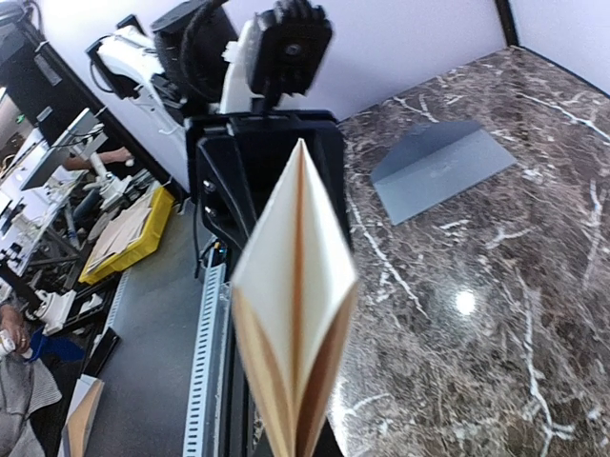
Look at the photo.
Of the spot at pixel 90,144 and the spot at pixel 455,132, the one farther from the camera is the spot at pixel 90,144.
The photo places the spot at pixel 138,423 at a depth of 457 millimetres.
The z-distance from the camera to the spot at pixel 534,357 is 249 millimetres.
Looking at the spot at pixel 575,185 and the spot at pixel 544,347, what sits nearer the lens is the spot at pixel 544,347.
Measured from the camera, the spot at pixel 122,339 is 642 millimetres away.
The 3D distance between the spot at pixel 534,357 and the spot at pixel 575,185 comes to 243 millimetres.
